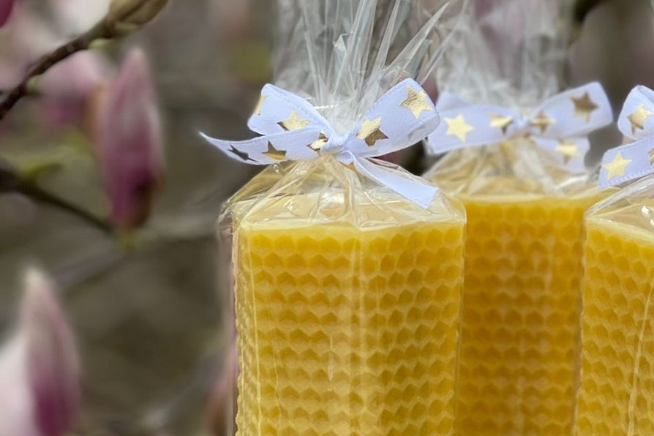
I'm curious how long the white ribbon bow seen at (x=351, y=145) is. In mm, please. Digits only.
54

Distance, the yellow honeycomb candle seen at (x=345, y=389) to the clear cellophane wrapper seen at (x=345, y=226), in mm? Digits only.
39

Looking at this photo, what's the depth of the yellow honeycomb candle seen at (x=345, y=389), in mm? Digits only.
522

